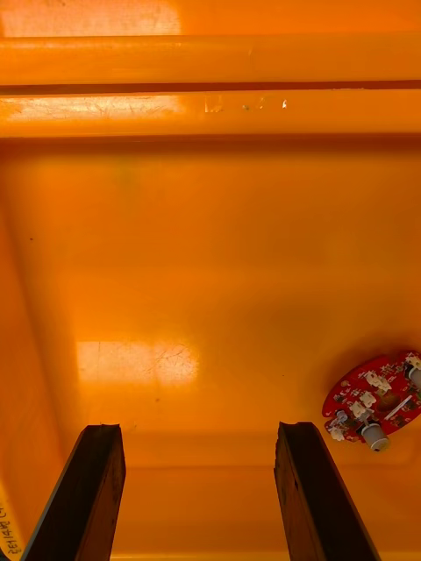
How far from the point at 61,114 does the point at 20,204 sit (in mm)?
96

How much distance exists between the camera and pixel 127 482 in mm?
288

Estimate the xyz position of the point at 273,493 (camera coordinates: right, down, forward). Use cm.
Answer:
(5.8, 18.2, 28.0)

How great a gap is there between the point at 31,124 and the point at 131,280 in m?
0.11

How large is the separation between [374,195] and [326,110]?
0.09 metres

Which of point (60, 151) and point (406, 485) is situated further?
point (406, 485)

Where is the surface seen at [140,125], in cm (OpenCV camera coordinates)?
(-2.4, -5.6, 13.2)

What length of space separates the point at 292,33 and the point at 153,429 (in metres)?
0.28

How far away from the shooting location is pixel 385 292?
227 mm

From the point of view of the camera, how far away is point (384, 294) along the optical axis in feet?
0.75

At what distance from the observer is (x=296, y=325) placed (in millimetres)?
237

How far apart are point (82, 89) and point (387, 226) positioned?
182mm

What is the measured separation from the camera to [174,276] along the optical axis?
0.22m

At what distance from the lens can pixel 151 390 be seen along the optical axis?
0.26 m

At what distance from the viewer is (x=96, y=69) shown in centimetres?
12.4

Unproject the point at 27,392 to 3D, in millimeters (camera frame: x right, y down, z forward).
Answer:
(-123, 84, 240)

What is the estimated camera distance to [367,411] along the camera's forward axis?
25.5 centimetres

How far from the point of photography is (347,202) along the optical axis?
203 millimetres

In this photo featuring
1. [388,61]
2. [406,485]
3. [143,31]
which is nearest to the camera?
[388,61]

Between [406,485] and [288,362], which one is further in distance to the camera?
[406,485]

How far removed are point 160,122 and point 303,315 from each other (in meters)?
0.16

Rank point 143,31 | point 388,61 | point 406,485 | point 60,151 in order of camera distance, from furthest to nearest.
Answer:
point 406,485 > point 60,151 > point 143,31 > point 388,61

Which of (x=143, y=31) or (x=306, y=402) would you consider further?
(x=306, y=402)
